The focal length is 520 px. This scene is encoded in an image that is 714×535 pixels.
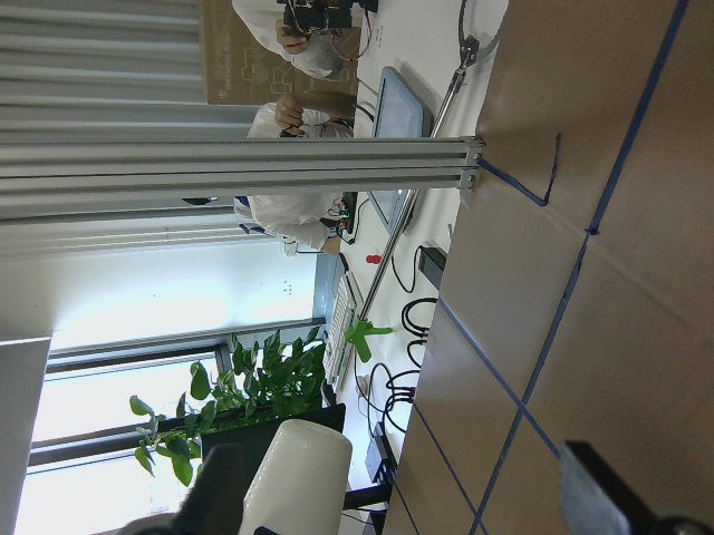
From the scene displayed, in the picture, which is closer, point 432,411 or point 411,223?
point 432,411

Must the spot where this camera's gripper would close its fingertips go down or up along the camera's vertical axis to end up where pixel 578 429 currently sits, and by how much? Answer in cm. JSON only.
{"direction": "down", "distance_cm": 11.9}

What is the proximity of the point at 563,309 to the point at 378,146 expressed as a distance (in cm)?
28.3

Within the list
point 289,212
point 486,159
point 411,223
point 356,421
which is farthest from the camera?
point 289,212

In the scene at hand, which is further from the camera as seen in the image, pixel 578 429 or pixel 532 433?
pixel 532 433

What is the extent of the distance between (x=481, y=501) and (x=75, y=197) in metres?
0.676

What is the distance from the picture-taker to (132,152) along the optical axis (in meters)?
0.536

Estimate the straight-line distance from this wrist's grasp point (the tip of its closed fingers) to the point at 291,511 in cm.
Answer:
23.8

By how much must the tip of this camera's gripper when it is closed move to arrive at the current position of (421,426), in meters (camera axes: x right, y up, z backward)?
(0.101, -0.233, -0.787)

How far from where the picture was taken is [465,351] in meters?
0.772

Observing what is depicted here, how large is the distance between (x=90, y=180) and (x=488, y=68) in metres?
0.570

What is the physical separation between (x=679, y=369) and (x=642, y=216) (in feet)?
0.446

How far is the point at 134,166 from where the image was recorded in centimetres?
54.1

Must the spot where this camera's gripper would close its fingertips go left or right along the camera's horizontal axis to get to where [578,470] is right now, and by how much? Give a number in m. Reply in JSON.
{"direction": "right", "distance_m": 0.044}

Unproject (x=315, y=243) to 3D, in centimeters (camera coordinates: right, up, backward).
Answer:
(-16.1, 8.7, -189.0)

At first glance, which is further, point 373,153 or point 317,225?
point 317,225

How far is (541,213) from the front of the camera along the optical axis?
0.587 meters

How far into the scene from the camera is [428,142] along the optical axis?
65.0cm

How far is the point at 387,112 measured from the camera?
1061mm

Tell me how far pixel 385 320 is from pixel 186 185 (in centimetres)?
75.3

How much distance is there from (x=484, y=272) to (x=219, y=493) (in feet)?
2.027

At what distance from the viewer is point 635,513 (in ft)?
0.359

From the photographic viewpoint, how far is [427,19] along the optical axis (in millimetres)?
934

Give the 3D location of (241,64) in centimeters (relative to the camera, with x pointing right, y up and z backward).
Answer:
(-64.2, 111.0, -282.6)

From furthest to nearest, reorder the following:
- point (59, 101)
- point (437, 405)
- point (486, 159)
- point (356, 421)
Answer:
point (59, 101) → point (356, 421) → point (437, 405) → point (486, 159)

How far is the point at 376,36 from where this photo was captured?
1.156 metres

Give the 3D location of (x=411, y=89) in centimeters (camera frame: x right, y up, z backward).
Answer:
(9.8, 33.6, -98.0)
